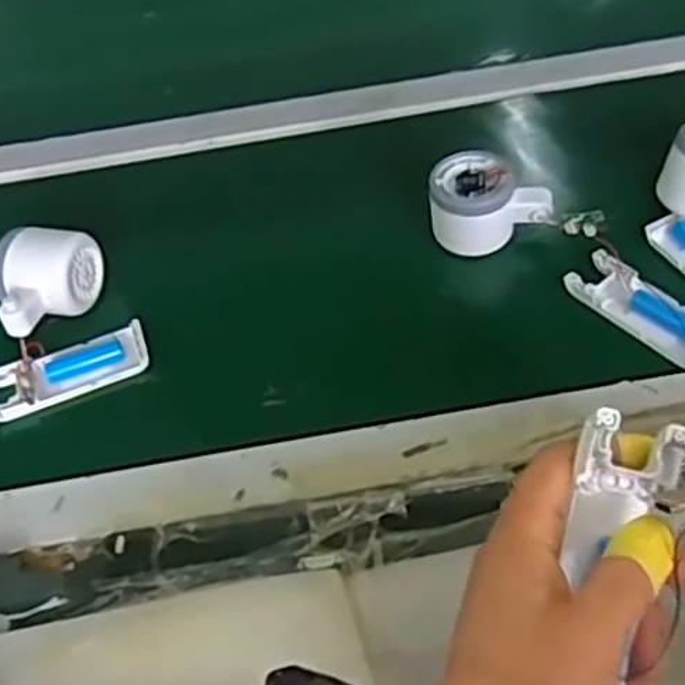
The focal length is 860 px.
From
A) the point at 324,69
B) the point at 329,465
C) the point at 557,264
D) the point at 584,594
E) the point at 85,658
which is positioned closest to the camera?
the point at 584,594

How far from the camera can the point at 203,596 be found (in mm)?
469

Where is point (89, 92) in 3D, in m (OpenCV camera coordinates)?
(-0.231, -0.231, 0.793)

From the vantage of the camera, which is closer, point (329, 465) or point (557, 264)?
point (329, 465)

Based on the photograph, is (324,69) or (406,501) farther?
(324,69)

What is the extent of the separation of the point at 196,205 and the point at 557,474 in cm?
40.8

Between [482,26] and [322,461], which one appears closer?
[322,461]

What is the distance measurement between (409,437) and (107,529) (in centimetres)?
18.1

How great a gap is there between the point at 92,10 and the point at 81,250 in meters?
0.39

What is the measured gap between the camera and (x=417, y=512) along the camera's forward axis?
491mm

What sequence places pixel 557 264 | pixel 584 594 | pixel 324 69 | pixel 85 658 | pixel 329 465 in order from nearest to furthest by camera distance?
pixel 584 594 → pixel 85 658 → pixel 329 465 → pixel 557 264 → pixel 324 69

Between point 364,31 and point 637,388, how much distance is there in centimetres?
49.3

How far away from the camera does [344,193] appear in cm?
65.7

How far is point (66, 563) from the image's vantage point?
0.49m

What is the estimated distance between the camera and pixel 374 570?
1.527 feet

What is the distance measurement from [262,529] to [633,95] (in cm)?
80.1

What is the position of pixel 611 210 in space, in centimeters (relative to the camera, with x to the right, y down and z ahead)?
(28.4, -14.0, 88.9)

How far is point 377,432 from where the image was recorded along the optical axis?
522 mm

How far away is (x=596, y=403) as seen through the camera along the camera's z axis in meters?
0.52

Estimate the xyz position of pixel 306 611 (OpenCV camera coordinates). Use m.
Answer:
(-0.018, 0.138, 0.456)

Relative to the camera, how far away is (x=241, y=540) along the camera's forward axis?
0.49 metres

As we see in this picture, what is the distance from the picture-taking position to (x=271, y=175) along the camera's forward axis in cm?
65.8

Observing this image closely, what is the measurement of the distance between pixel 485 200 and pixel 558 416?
158 millimetres
